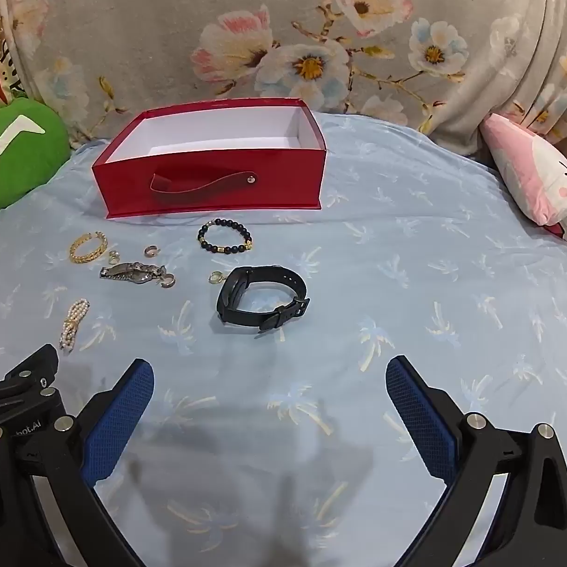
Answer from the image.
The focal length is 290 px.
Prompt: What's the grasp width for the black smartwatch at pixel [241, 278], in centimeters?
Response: 8.3

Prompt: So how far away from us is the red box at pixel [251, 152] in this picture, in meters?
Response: 0.330

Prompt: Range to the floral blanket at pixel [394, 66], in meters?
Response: 0.484

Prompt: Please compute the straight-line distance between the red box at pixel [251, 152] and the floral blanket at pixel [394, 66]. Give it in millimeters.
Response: 484

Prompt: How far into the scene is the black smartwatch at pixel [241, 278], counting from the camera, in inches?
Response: 10.2

